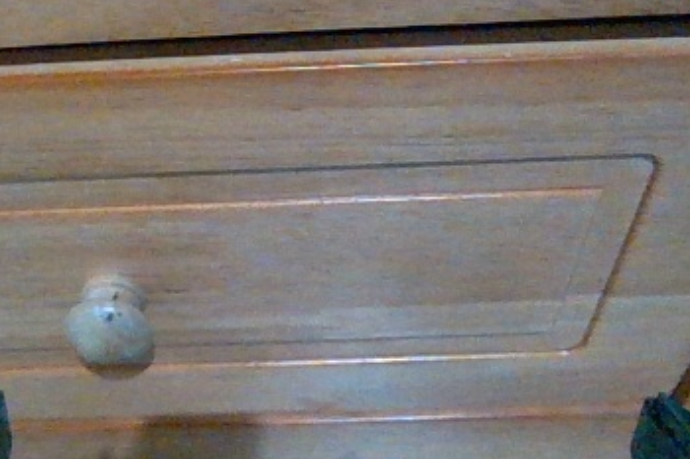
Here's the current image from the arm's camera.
### the knob at <107, 327>, width
A. 1.0 inches
B. 1.8 inches
A

### What's the straight distance from the knob at <107, 327> over to the drawer at <369, 251>?
A. 6.6 inches
B. 3.2 inches
B

